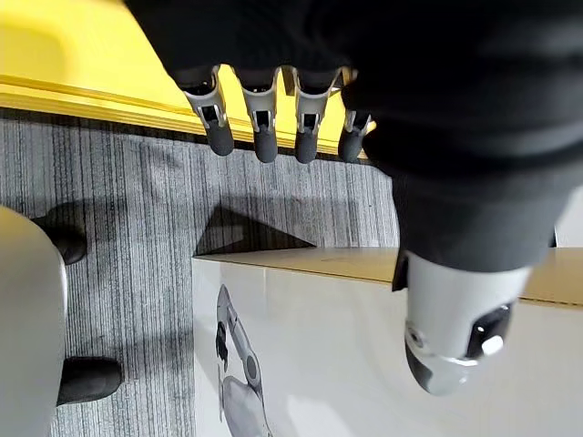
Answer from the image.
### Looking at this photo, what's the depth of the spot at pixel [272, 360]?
283 mm

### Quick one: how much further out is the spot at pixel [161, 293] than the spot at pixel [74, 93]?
205 mm

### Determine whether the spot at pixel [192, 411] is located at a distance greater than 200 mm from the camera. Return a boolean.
true

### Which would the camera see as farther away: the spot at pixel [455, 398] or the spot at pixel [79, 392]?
the spot at pixel [79, 392]

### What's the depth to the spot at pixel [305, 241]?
707 mm

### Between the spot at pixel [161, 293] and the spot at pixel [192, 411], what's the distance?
248 mm

